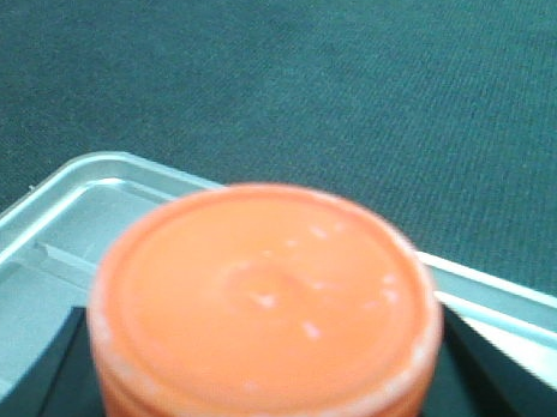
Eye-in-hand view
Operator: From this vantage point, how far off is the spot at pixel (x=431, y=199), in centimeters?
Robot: 21.8 cm.
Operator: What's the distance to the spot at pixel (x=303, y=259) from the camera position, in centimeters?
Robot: 8.3 cm.
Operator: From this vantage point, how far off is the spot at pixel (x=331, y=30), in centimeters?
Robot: 32.0 cm.
